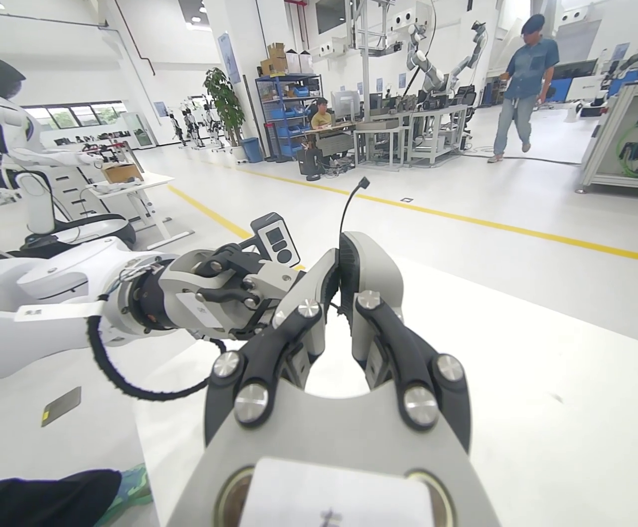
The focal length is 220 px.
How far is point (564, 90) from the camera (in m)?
4.815
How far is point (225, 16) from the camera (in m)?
3.769
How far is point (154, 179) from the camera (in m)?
2.121
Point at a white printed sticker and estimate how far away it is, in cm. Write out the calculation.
Location: (339, 494)
Edge pixels: (248, 492), (429, 492)
Apparent size = 429 − 248 = 181 px
Physical size ≈ 3.6 cm
Distance = focal length × physical size / apparent size = 220 × 3.6 / 181 = 4.4 cm
